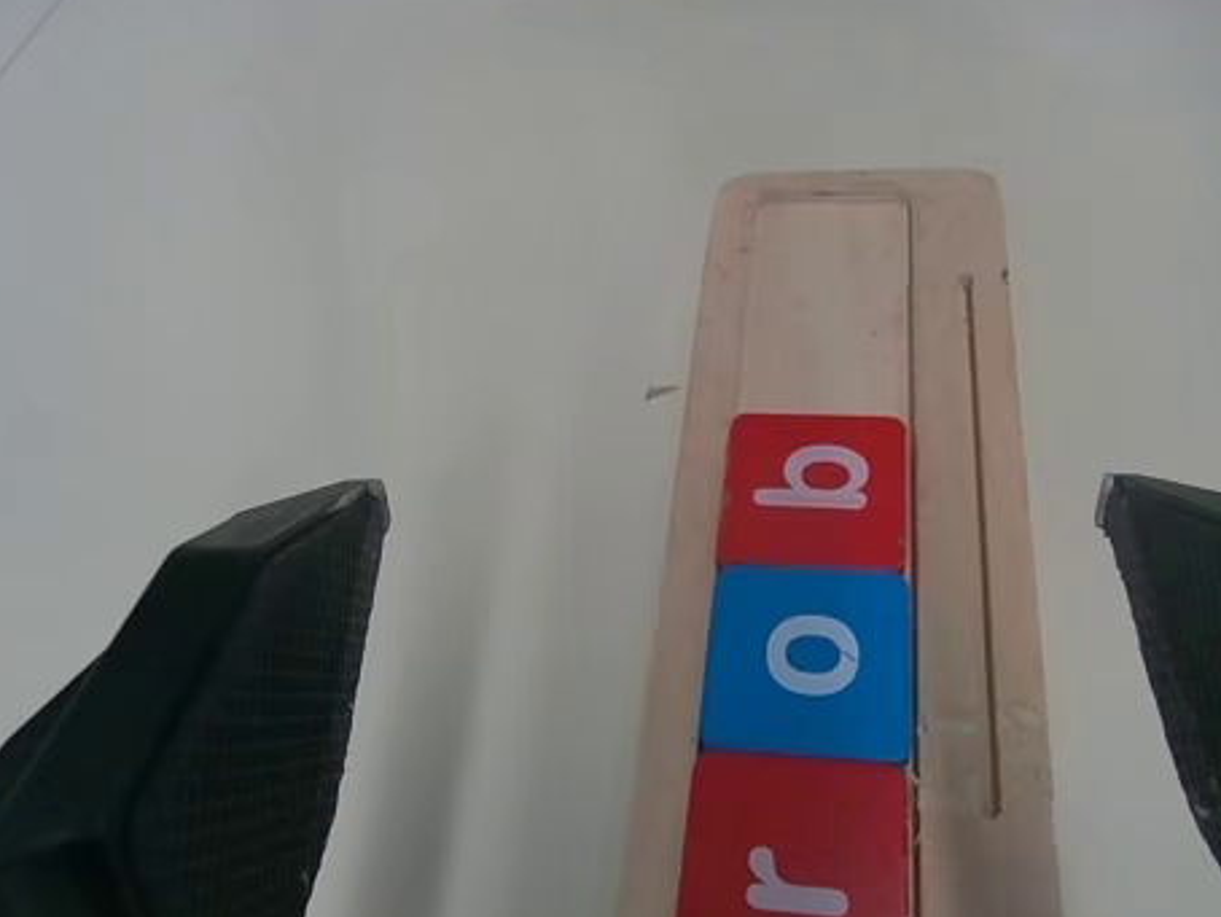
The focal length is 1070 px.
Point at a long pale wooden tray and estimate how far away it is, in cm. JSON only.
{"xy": [856, 286], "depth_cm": 20.9}
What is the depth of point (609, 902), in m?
0.152
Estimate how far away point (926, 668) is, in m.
0.159
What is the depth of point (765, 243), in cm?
22.0
